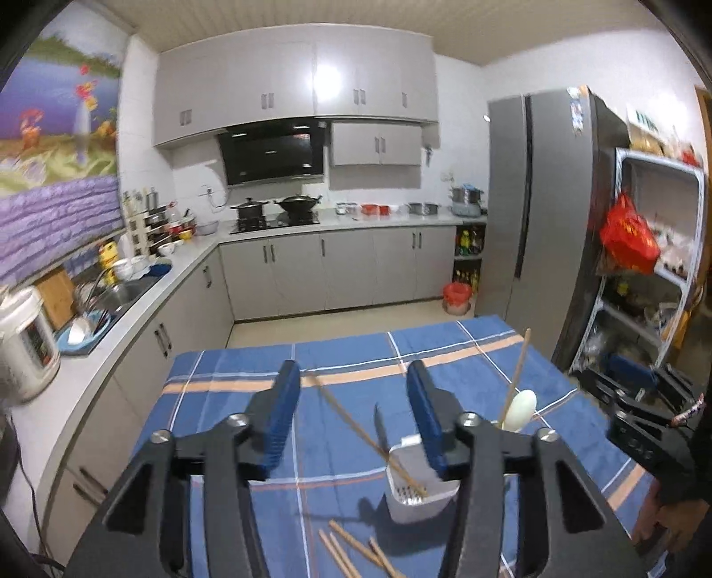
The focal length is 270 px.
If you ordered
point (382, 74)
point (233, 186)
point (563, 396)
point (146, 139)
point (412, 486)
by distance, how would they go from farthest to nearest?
point (233, 186)
point (382, 74)
point (146, 139)
point (563, 396)
point (412, 486)

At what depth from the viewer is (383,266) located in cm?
226.0

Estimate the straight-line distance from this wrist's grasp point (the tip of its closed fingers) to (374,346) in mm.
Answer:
463

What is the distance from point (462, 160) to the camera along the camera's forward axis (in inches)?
99.58

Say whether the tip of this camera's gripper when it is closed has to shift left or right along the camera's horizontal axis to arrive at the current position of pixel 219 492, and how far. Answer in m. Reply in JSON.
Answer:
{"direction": "left", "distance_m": 0.031}

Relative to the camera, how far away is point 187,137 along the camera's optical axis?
1.649 metres

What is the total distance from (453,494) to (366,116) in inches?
93.17

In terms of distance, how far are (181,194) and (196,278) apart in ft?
4.335

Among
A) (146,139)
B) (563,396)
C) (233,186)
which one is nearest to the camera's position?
(563,396)

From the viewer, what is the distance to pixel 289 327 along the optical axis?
7.066ft

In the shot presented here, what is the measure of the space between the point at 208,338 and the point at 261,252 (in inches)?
31.21

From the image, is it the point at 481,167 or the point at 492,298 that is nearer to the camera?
the point at 492,298

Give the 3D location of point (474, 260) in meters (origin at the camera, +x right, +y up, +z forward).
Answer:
(1.167, 0.345, 2.481)

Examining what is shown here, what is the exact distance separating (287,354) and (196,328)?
1.078 m

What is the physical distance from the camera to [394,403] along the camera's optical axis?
43.6 cm

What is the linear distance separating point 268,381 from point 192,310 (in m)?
1.090

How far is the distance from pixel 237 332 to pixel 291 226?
96.2 centimetres

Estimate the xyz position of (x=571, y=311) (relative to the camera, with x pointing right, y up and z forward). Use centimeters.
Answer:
(123.0, -8.7, 119.5)

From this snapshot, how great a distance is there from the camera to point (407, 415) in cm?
40.8

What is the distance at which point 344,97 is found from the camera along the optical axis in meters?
1.767

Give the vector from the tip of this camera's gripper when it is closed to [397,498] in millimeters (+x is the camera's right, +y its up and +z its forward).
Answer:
(40, -156, 74)

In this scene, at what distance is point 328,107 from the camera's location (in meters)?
1.781

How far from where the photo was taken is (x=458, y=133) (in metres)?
2.397

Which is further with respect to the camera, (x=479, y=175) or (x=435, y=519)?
(x=479, y=175)

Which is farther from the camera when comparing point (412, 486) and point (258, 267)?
point (258, 267)

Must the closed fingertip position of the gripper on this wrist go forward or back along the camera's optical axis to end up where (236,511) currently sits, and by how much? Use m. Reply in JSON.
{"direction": "back", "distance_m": 0.089}

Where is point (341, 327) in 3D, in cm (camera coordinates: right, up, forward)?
(-10.6, -24.3, 214.9)
